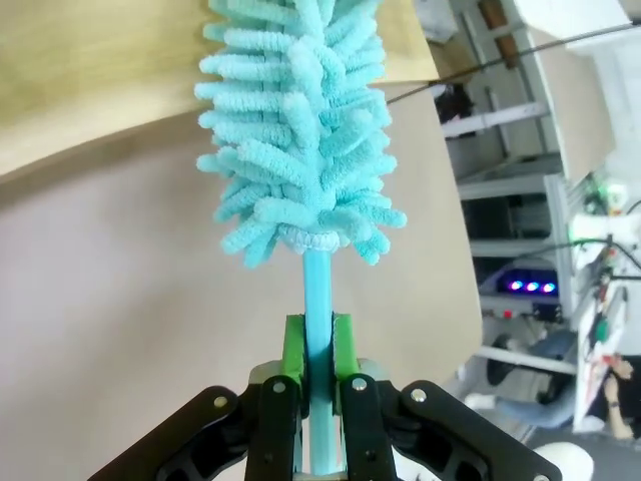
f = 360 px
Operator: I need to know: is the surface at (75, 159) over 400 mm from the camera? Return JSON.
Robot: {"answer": false}
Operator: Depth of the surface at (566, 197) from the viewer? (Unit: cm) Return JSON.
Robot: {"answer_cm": 116.8}
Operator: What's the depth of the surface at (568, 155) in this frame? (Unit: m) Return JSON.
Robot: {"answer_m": 1.054}
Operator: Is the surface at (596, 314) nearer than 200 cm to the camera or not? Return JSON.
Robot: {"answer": true}
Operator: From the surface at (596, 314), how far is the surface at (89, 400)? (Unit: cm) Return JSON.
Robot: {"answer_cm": 175.9}
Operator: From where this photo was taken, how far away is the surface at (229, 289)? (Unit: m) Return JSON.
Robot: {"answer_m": 0.340}
